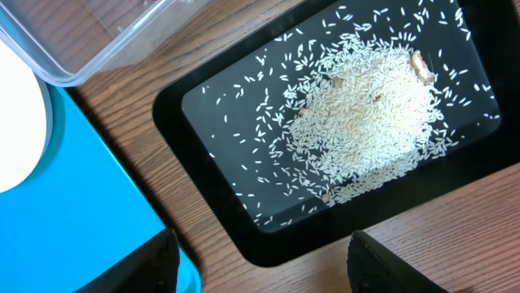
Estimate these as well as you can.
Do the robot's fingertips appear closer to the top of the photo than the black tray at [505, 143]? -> no
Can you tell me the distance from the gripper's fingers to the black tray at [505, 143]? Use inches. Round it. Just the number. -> 11
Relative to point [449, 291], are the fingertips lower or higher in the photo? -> higher
